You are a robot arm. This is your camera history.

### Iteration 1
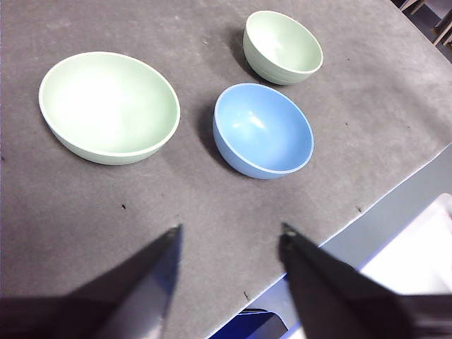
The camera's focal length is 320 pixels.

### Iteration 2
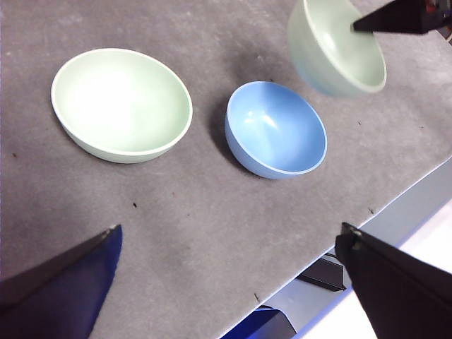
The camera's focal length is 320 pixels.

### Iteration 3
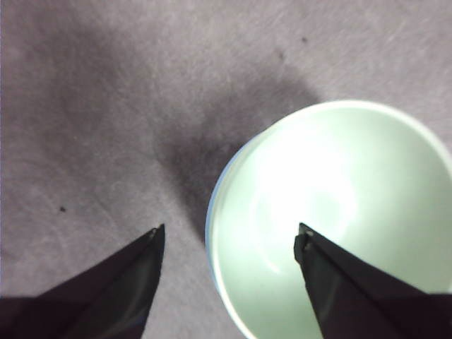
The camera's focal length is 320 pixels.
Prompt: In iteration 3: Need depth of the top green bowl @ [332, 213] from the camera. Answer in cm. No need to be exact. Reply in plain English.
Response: Around 25 centimeters.

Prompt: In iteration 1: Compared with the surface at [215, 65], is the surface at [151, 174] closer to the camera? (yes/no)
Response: yes

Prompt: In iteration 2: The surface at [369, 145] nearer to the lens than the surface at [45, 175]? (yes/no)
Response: no

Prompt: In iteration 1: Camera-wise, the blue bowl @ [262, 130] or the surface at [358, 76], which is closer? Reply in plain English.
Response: The blue bowl @ [262, 130], I think.

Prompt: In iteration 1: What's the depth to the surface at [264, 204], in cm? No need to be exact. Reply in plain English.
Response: About 41 centimeters.

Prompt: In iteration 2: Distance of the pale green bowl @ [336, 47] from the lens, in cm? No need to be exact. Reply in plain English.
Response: 42 centimeters.

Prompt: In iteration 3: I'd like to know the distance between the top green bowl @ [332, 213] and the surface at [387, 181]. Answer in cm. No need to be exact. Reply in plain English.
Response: ~5 centimeters

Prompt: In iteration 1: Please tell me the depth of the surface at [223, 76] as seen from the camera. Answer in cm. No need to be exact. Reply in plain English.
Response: Roughly 51 centimeters from the viewpoint.

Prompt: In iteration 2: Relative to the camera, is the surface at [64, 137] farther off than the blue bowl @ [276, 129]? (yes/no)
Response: no

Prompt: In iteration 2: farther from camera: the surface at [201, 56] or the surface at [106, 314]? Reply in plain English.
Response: the surface at [201, 56]

